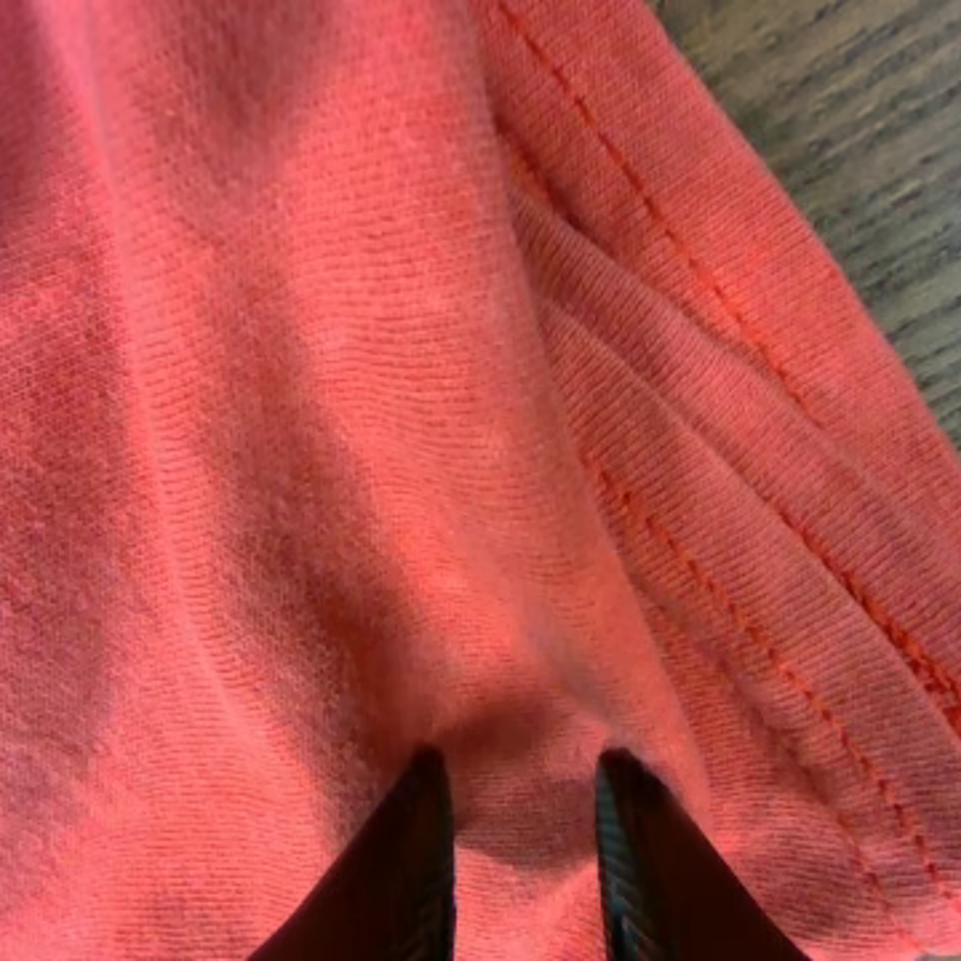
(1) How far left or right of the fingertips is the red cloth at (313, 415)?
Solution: 2.1cm to the left
